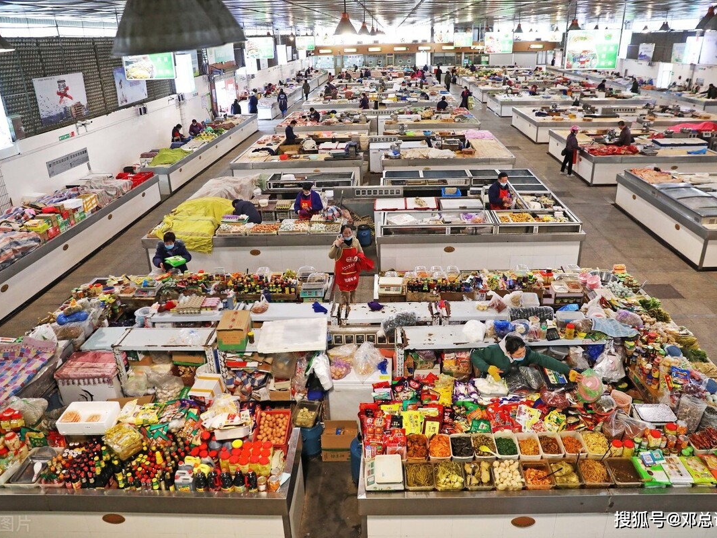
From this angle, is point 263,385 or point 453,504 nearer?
point 453,504

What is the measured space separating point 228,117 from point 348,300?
1935cm

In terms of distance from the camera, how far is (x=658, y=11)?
2424 centimetres

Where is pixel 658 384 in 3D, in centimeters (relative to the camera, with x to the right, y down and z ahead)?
(328, 126, 569)

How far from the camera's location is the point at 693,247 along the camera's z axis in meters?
10.7

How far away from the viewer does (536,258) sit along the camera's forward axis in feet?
32.9

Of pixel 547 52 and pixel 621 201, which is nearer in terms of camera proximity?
pixel 621 201

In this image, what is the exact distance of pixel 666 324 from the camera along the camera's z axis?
6.78 metres

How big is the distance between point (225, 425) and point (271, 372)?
1347 millimetres

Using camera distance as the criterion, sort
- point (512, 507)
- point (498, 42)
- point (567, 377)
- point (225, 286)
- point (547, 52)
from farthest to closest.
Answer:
1. point (547, 52)
2. point (498, 42)
3. point (225, 286)
4. point (567, 377)
5. point (512, 507)

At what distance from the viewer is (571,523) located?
15.3ft

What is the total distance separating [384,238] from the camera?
390 inches

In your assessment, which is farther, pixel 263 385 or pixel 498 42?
pixel 498 42

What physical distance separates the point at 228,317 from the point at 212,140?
625 inches

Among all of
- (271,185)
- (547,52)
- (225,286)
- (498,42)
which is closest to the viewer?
(225,286)

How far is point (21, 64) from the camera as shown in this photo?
12.5 metres

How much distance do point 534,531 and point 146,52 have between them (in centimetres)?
484

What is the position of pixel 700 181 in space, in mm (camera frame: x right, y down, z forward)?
(8769, -2250, 13313)

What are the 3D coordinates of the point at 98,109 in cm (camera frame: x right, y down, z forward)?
(-785, -480, 1581)

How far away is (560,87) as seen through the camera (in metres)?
33.5

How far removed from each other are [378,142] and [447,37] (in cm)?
2186

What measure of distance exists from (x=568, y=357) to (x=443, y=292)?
79.8 inches

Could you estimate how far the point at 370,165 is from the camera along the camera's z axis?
17.9 metres
